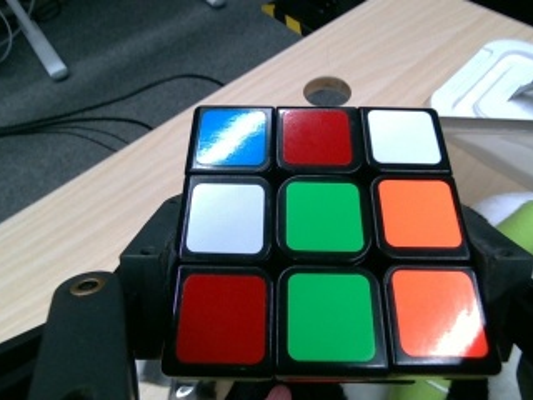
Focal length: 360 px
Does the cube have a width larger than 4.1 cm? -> yes
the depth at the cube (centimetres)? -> approx. 7.5 cm
